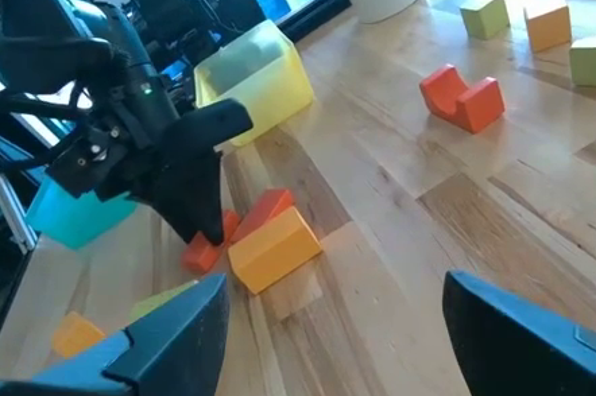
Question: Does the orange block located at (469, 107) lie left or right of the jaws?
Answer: Right.

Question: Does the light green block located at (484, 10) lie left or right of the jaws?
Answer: Right.

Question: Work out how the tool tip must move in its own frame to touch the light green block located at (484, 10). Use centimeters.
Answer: 16 centimeters right, 9 centimeters up, 34 centimeters forward.

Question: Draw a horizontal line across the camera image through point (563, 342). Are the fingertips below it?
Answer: No.

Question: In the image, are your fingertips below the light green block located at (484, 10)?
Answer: Yes.

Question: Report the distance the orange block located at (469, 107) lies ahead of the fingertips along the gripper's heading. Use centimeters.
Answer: 23 centimeters.

